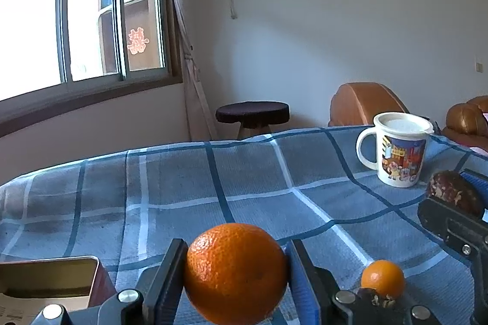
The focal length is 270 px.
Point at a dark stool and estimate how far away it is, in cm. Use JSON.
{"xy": [254, 116], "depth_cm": 204.5}
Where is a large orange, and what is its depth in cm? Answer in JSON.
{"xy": [237, 270], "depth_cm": 9.5}
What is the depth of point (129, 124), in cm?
169.8
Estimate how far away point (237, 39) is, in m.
2.32
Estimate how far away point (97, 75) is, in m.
1.48
